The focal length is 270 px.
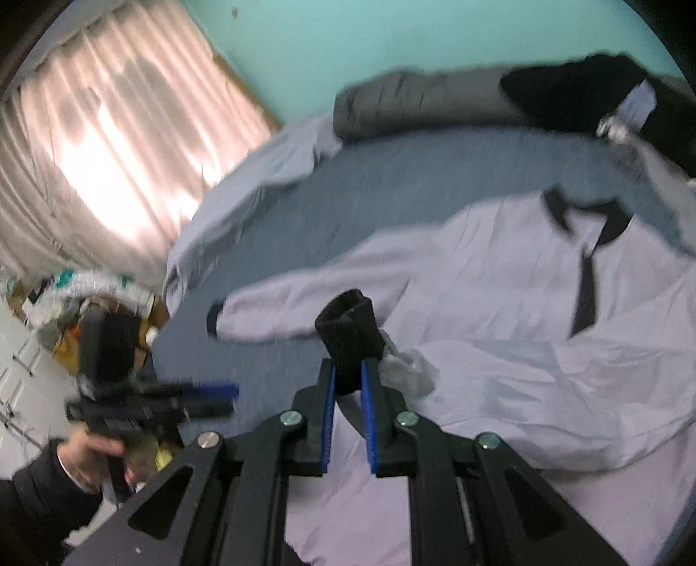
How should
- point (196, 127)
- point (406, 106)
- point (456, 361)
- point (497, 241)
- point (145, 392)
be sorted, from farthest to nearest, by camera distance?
point (196, 127) → point (406, 106) → point (497, 241) → point (456, 361) → point (145, 392)

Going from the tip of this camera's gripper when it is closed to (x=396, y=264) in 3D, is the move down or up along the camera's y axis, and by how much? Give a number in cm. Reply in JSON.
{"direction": "up", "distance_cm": 9.0}

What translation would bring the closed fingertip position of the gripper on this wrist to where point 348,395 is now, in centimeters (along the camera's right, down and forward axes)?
(0.0, 1.1, -0.3)

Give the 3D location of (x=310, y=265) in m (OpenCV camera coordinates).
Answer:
(-0.074, -0.068, 0.544)

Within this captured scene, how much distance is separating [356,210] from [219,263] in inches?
18.73

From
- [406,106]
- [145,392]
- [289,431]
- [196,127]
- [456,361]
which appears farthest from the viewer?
[196,127]

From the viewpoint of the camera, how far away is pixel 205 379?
470mm

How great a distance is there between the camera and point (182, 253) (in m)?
0.71

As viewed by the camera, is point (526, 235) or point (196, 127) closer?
point (526, 235)

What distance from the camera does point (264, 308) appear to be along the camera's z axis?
0.47 meters

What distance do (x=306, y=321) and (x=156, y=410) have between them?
10.56 inches

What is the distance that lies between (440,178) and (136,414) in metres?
0.67

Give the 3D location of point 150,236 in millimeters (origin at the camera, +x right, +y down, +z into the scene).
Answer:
(-1102, -350, 1171)

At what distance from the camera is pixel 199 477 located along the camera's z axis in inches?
2.02

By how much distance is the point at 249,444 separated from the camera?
6.6cm

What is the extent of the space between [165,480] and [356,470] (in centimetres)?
23.5

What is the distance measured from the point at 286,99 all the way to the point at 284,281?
145.6 centimetres

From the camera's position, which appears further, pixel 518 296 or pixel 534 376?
pixel 518 296

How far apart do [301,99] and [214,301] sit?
131.7 centimetres

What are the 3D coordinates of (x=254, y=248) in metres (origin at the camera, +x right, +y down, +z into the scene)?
(-0.266, -0.146, 0.728)

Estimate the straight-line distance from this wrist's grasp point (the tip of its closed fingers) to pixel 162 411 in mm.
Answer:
174

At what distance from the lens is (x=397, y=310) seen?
34.2 centimetres

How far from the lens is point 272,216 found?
825 mm

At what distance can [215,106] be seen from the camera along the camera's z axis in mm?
1135

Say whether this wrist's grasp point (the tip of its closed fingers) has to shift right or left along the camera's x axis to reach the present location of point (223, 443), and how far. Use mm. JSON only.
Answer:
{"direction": "left", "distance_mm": 39}

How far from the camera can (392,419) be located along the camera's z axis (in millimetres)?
83

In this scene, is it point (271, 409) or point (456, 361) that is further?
point (271, 409)
